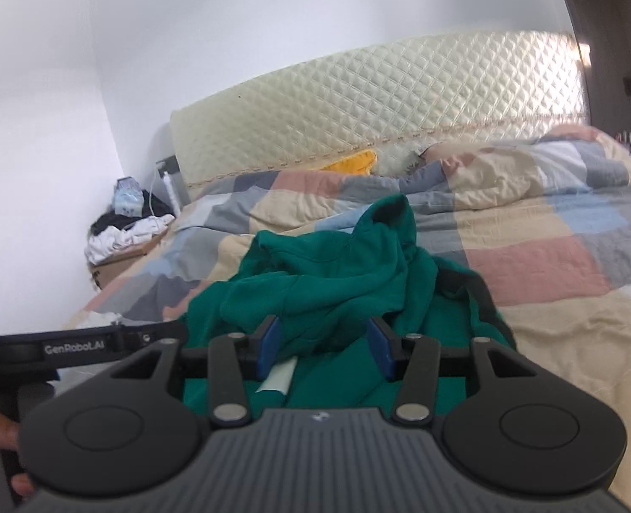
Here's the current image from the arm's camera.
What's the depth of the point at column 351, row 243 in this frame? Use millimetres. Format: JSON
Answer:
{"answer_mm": 480}
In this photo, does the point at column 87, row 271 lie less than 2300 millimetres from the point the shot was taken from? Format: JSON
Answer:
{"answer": true}
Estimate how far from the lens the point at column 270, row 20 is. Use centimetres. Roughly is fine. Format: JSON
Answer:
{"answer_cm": 103}
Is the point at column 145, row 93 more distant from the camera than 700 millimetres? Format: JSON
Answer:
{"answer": true}
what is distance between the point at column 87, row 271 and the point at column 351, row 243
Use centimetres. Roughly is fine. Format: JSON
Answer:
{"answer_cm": 135}
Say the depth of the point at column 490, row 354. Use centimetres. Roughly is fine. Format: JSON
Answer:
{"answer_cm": 8}
